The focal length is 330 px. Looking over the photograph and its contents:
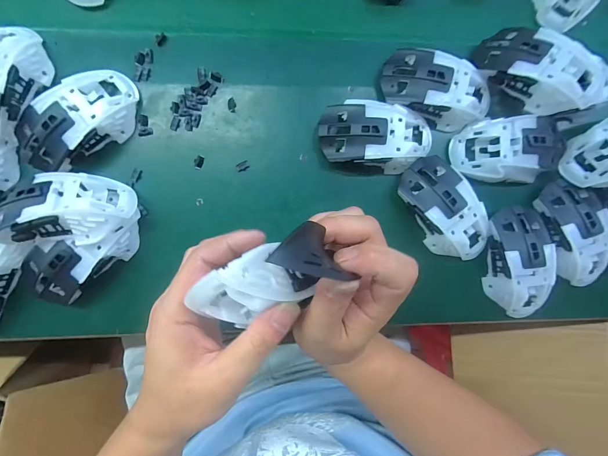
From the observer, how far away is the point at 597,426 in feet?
1.315

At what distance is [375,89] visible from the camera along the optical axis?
13.47 inches

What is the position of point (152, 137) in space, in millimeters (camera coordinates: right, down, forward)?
(-151, -90, 327)

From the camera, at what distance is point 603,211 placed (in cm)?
33.9

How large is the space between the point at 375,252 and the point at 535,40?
0.971 ft

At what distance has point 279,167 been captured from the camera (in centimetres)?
33.8

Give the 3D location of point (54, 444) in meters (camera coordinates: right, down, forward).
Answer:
(-0.330, 0.287, 0.437)

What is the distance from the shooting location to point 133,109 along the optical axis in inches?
12.62

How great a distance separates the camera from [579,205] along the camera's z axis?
0.336 meters

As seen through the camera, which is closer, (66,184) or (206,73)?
(66,184)

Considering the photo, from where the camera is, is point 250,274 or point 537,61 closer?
point 250,274

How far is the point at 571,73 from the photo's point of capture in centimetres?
30.8

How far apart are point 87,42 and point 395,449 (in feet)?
1.613

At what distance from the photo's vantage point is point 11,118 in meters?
0.294

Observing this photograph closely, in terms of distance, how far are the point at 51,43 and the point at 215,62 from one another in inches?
6.12

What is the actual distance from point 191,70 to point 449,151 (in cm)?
27.8

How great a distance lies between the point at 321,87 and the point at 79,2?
0.249 meters

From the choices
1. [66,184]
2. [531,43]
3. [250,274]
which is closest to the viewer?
[250,274]

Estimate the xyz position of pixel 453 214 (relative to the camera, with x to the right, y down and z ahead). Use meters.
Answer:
(0.145, -0.013, 0.319)

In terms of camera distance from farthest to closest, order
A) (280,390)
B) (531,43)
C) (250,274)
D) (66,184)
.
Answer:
(280,390) > (531,43) > (66,184) > (250,274)

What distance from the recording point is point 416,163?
1.102 ft

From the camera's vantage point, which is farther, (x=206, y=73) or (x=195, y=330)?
(x=206, y=73)

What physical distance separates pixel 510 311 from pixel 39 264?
18.13 inches
